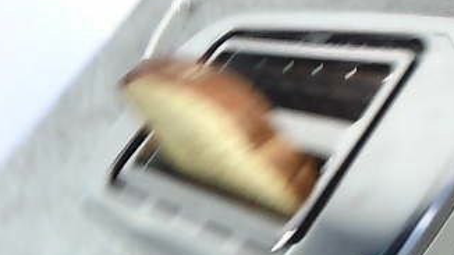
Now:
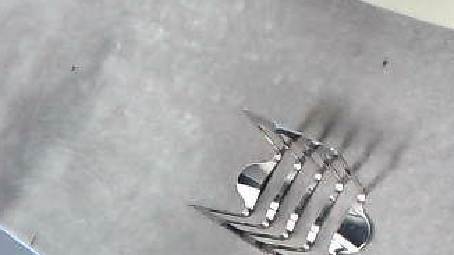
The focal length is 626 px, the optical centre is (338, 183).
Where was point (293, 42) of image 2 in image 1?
out of view
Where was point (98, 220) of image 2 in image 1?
out of view
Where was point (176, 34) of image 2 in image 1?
out of view
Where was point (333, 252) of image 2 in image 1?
out of view
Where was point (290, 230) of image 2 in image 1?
out of view
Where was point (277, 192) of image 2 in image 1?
out of view
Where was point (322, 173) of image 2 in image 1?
out of view
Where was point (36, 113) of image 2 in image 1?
out of view
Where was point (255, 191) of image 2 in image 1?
out of view
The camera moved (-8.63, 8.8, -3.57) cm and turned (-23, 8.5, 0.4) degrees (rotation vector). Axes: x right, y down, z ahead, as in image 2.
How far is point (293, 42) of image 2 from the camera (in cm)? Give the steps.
Same point in image 1: out of view, so can't triangulate
Estimated depth ≈ 47.8 cm
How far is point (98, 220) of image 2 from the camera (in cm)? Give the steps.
Same point in image 1: out of view, so can't triangulate
Estimated depth ≈ 50.6 cm
